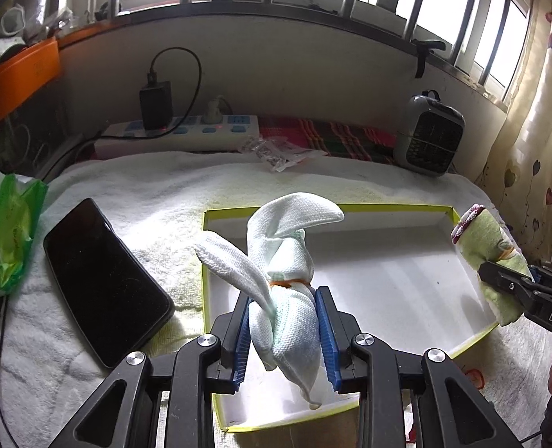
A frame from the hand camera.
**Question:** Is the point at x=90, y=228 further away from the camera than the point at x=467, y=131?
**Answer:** no

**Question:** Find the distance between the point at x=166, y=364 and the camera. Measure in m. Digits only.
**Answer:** 0.067

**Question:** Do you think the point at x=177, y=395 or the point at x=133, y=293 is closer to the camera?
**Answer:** point at x=177, y=395

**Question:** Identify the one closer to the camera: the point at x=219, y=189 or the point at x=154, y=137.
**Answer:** point at x=219, y=189

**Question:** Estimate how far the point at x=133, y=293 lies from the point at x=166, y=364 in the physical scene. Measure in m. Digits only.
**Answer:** 0.102

